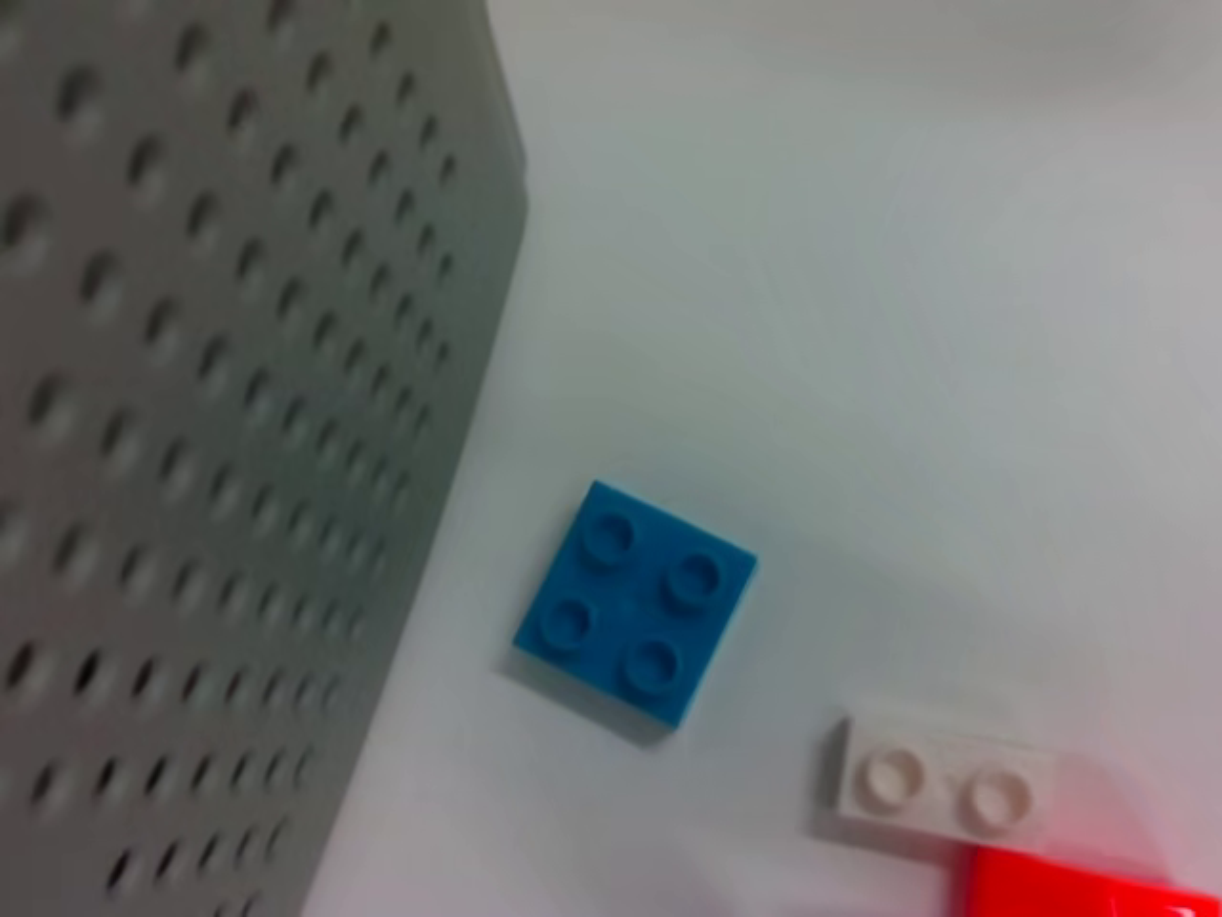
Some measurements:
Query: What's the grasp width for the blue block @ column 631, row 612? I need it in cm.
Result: around 3.0 centimeters
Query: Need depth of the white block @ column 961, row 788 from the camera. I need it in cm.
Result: around 18.3 centimeters
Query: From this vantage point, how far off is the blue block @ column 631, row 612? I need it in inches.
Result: around 7.6 inches
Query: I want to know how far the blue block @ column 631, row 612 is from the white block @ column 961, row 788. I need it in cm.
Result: around 5.8 centimeters
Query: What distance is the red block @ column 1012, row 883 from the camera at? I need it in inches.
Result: around 7.0 inches
